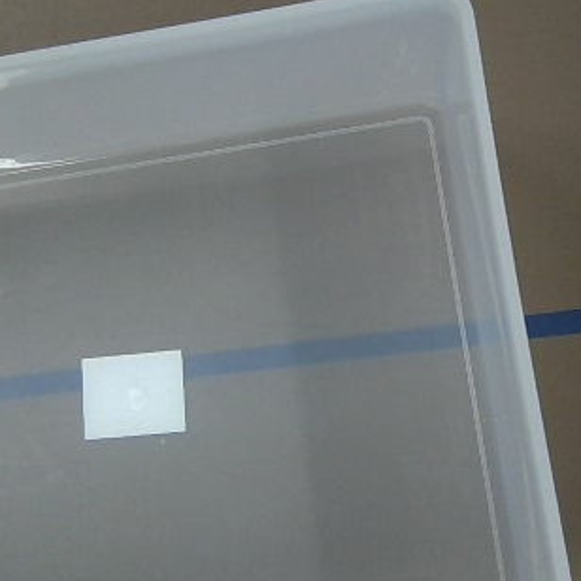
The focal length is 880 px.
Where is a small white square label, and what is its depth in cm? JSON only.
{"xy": [131, 391], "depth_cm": 38.3}
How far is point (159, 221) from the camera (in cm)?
39.4
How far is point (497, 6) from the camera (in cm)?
39.4
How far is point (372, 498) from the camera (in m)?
0.365
